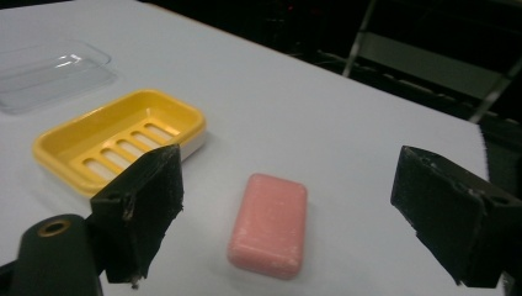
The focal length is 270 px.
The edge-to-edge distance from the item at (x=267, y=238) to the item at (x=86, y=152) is 2.7 in.
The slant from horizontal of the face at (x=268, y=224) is 3 deg.
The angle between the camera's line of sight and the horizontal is 41 deg.
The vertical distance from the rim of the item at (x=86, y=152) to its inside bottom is 1.0 in.
